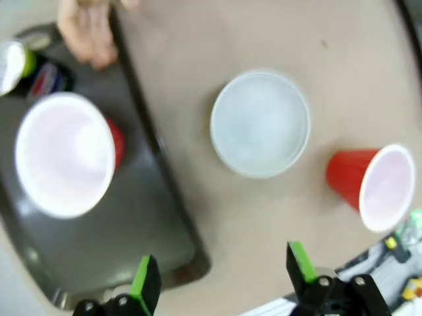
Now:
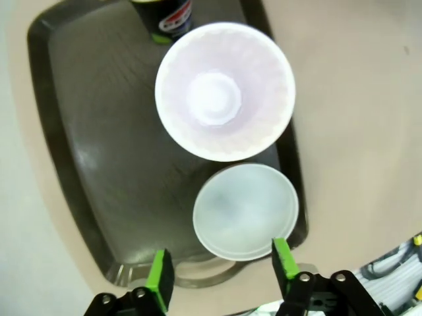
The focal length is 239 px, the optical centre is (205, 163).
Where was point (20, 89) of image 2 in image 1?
out of view
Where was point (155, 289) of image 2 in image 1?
on the gripper
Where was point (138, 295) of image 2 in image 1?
on the gripper
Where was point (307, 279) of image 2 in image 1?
on the gripper
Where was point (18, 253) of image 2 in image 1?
out of view
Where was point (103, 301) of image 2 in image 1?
on the gripper
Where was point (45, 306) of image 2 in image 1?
out of view
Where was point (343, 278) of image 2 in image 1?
on the gripper
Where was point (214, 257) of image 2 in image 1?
hidden
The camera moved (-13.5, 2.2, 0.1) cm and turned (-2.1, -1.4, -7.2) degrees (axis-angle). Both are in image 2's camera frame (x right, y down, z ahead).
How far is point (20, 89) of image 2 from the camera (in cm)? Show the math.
Match in image 1: out of view, so can't triangulate
Depth by eye ≈ 23.3 cm
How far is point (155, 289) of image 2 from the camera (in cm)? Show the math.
Match in image 1: it moves with the camera, so can't triangulate
Depth by eye ≈ 10.1 cm
